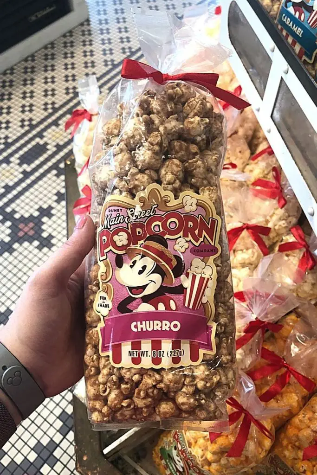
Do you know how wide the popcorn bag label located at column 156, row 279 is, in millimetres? roughly 88 mm
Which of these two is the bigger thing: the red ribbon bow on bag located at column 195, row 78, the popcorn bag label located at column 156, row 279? the popcorn bag label
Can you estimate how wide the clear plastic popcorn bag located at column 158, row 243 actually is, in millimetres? roughly 100 mm
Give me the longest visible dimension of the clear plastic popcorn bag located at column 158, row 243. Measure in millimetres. roughly 314 mm
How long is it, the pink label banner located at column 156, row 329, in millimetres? roughly 83 mm
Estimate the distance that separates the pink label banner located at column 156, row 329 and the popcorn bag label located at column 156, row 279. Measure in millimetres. roughly 37 mm
